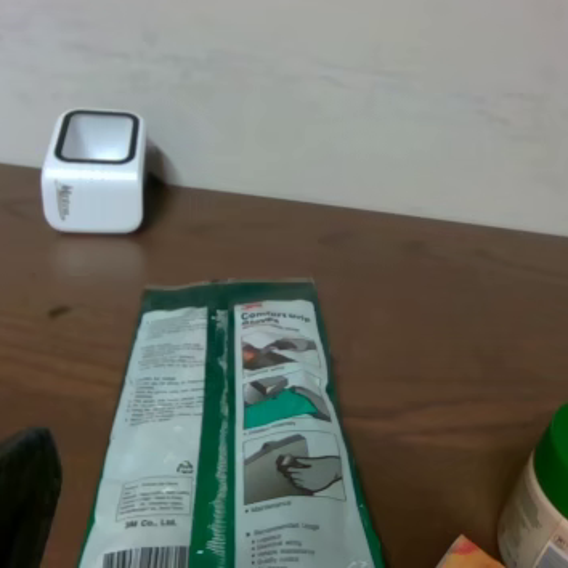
1. How broad is the white barcode scanner at <90, 177>?
(1) 61mm (2) 185mm (3) 128mm (4) 88mm
4
2. what is distance of the white barcode scanner at <90, 177> to the camera
(1) 992mm (2) 473mm (3) 225mm (4) 2083mm
2
